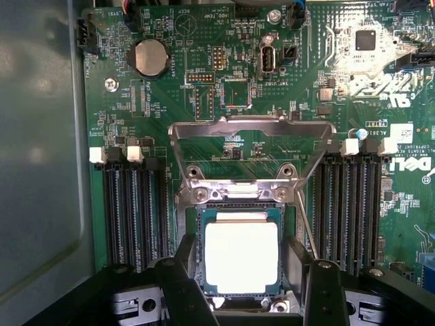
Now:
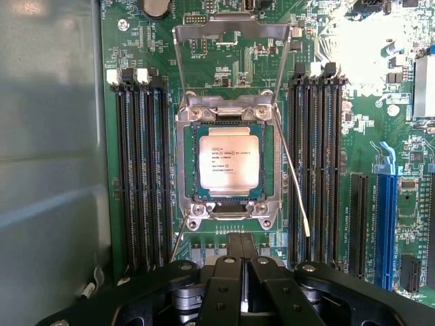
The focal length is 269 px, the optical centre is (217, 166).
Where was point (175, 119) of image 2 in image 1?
[175, 199]
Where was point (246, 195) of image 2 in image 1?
[262, 291]
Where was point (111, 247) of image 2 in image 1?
out of view
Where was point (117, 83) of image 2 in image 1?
[103, 162]
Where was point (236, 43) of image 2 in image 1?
[250, 106]
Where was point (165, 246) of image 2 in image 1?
out of view
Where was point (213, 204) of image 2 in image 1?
[221, 299]
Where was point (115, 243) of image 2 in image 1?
out of view
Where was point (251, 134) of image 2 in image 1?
[268, 220]
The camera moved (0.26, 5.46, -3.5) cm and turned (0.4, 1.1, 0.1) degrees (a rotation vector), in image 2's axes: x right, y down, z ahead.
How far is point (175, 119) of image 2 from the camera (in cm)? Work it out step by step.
Match in image 1: (175, 199)
Lens distortion: small
With the camera's turn undone = (175, 199) rotated by (-0.4, -1.1, -0.1) degrees = (170, 201)
Shift in y = 201 - 119 = 82 px
Pixels from centre = 201 - 166 = 35 px
Depth = (focal length * move down - pixels from centre * move ahead) / shift = (269 * 5.46 - 35 * (-3.5)) / 82 = (1468.74 - (-122.5)) / 82 = 1591.24 / 82 = 19.4 cm
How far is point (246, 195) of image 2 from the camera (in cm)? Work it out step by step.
Match in image 1: (262, 291)
Lens distortion: small
With the camera's turn undone = (262, 291) rotated by (-0.4, -1.1, -0.1) degrees = (257, 293)
Shift in y = 293 - 195 = 98 px
Pixels from centre = 293 - 166 = 127 px
Depth = (focal length * move down - pixels from centre * move ahead) / shift = (269 * 5.46 - 127 * (-3.5)) / 98 = (1468.74 - (-444.5)) / 98 = 1913.24 / 98 = 19.5 cm
